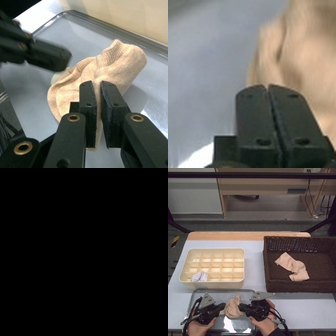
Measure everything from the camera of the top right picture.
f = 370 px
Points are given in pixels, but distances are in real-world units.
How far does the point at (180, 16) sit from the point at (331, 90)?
~7.8 centimetres
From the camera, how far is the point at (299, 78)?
~13.1 centimetres
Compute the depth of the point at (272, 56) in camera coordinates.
~13.4 centimetres
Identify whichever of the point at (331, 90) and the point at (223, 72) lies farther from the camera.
the point at (223, 72)
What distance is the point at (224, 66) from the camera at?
~15.7 centimetres
